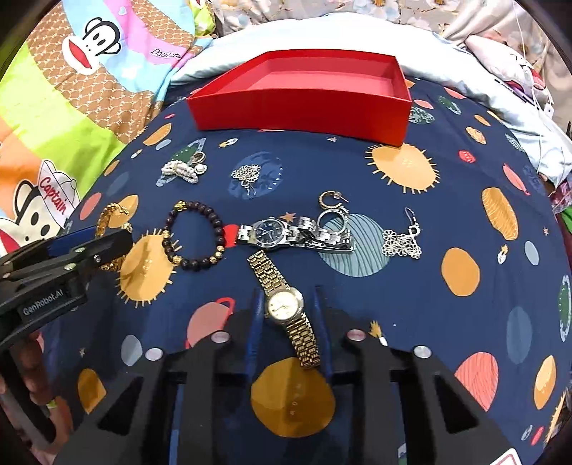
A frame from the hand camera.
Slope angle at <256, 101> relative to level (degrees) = 90
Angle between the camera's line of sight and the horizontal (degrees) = 57
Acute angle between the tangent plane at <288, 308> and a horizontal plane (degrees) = 9
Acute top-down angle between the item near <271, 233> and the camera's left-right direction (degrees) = 7
